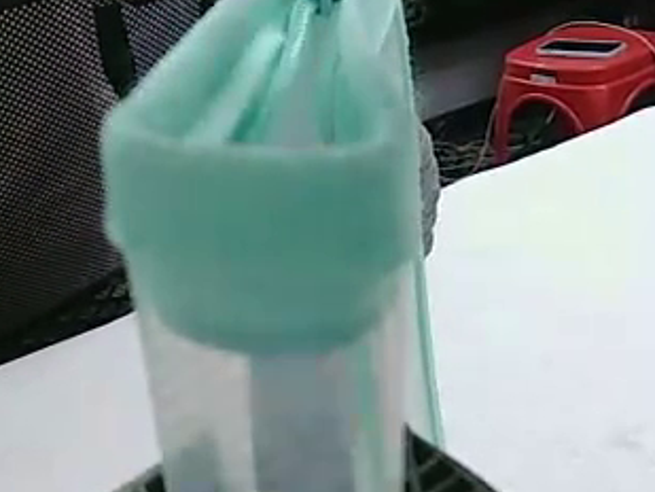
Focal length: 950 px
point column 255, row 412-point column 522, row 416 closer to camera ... point column 255, row 412
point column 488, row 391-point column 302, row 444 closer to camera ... point column 302, row 444
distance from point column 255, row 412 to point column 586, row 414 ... 13.1 inches
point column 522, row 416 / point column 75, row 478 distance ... 7.4 inches
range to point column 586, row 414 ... 15.8 inches
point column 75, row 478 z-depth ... 15.0 inches
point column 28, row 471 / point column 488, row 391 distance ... 7.9 inches
